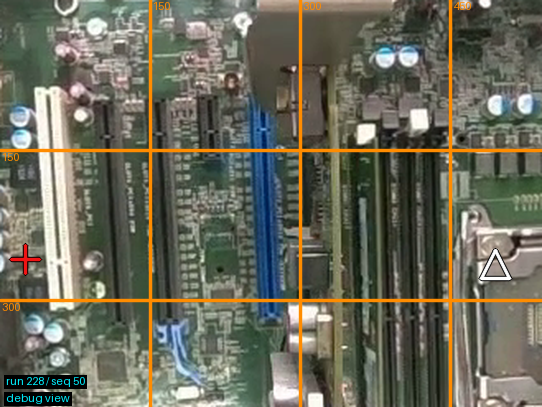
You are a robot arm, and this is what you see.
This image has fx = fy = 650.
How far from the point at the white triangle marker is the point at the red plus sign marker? About 19 centimetres, straight-line.
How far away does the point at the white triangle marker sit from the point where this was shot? I'd estimate 27 centimetres.
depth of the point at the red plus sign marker Roughly 26 centimetres from the viewpoint.
